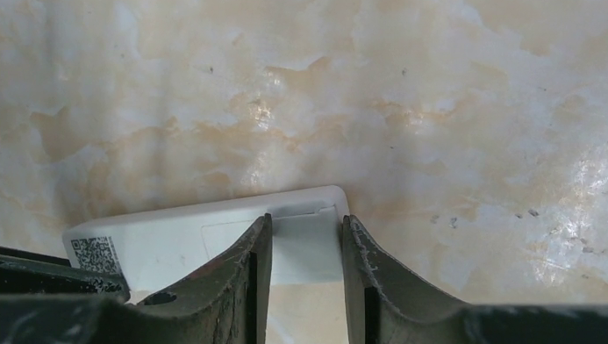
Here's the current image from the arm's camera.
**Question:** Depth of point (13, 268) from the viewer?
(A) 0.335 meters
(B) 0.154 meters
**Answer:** (B) 0.154 meters

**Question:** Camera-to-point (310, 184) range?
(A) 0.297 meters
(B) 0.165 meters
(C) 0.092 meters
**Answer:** (B) 0.165 meters

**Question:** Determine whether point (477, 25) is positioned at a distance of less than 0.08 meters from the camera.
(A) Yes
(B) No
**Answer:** (B) No

